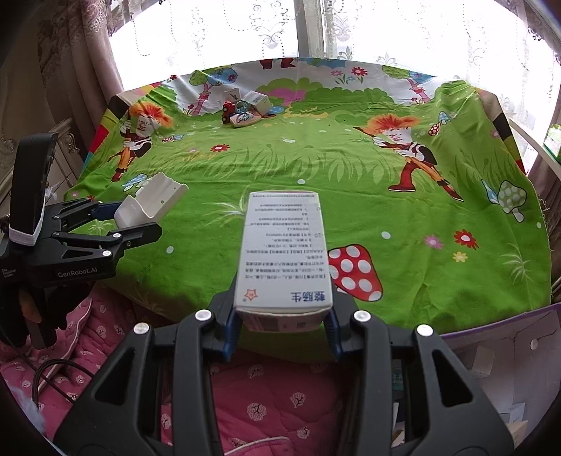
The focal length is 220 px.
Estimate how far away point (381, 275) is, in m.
0.170
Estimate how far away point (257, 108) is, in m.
0.455
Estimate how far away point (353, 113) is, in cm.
42.4
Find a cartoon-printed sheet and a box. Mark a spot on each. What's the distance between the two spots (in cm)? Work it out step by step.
Cartoon-printed sheet: at (437, 235), depth ≈ 19.0 cm
Box: at (283, 282), depth ≈ 8.5 cm
Offset across the image ≈ 16.6 cm
Depth offset = 19.0 − 8.5 = 10.5 cm
Distance = √(offset across the image² + depth offset²) = √(16.6² + 10.5²) = 19.6 cm
